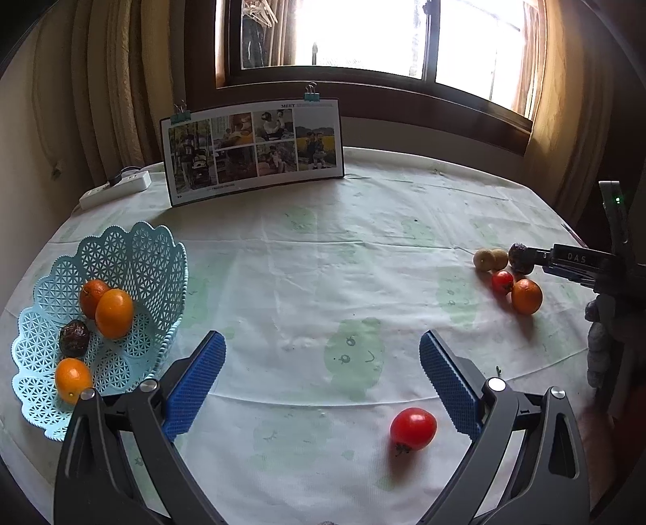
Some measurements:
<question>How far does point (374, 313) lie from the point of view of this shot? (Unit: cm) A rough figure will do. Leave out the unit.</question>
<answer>20</answer>
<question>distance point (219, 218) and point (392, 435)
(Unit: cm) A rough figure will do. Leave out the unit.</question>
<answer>31</answer>
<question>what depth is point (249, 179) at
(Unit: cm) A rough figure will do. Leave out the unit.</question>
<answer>36</answer>
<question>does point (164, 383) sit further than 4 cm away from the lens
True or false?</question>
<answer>true</answer>
